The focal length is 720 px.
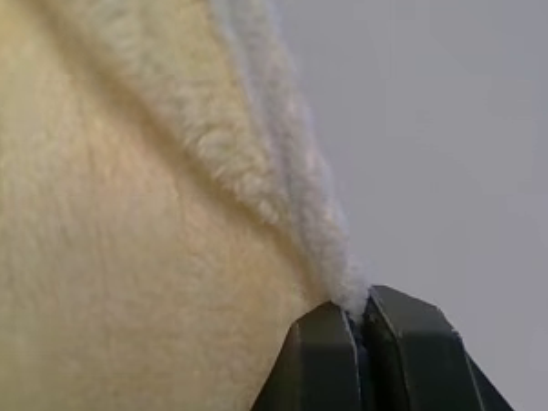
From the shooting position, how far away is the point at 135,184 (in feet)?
0.312

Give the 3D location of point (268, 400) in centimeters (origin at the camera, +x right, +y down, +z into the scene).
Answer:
(-0.1, 2.0, 7.3)

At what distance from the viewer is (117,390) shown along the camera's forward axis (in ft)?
0.292

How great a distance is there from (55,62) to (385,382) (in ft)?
0.192

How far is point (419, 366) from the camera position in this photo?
2.80 inches

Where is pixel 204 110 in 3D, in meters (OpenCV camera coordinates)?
(-0.009, -0.012, 0.095)

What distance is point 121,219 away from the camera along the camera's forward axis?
9.4 cm

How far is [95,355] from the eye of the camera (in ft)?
0.294

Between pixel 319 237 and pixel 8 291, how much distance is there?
41 mm

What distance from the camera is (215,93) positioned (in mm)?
96

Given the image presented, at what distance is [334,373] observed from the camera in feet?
0.237

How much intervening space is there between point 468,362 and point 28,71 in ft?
0.215

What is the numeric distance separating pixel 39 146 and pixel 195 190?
2.1cm

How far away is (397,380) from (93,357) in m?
0.040

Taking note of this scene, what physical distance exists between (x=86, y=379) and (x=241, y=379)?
0.064ft

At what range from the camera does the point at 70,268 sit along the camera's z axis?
3.59 inches

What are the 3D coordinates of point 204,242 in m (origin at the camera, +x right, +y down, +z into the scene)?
(-0.009, 0.005, 0.096)

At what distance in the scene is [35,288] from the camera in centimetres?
9.0
